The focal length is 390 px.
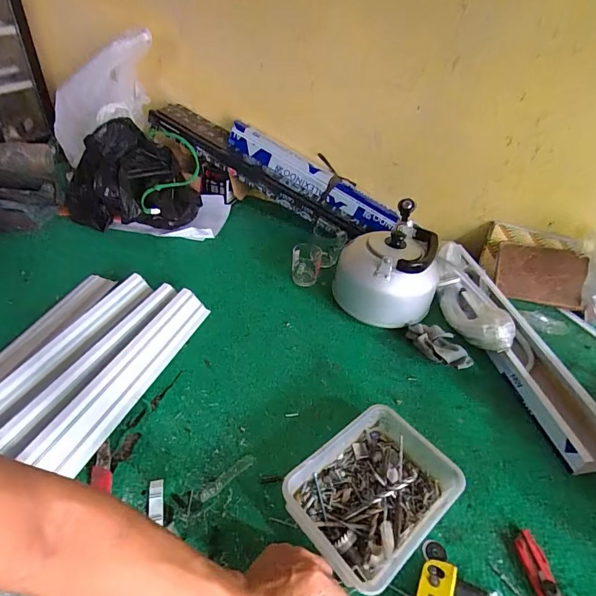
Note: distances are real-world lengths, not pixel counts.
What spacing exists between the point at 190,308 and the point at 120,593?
53.7 cm

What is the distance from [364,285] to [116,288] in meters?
0.523

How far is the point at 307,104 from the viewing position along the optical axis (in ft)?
3.490

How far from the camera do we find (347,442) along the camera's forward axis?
608mm

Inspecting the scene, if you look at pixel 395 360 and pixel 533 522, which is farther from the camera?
pixel 395 360

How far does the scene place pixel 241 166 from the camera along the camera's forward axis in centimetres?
103.0

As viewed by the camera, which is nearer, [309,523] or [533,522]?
[309,523]

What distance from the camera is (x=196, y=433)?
24.56 inches

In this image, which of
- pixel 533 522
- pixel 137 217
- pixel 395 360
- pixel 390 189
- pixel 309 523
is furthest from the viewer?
pixel 390 189

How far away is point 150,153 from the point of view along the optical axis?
0.986 metres

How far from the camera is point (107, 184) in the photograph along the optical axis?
0.922m

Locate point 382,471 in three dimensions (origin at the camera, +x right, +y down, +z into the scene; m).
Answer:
(0.125, 0.256, 0.578)

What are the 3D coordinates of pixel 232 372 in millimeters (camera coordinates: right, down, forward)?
(-121, 138, 723)

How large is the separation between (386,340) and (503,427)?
26.1 centimetres

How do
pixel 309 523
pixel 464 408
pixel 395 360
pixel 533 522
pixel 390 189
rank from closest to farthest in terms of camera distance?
pixel 309 523, pixel 533 522, pixel 464 408, pixel 395 360, pixel 390 189

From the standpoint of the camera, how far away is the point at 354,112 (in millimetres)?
1012

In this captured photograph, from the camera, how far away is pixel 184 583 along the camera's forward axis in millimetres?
361

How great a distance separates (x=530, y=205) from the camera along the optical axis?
3.221 feet

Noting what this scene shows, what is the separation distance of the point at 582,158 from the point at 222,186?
2.849ft

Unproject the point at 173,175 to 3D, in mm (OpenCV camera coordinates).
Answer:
(-317, -311, 999)

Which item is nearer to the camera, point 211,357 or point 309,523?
point 309,523

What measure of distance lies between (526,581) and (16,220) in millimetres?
1182

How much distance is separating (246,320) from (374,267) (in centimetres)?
29.0
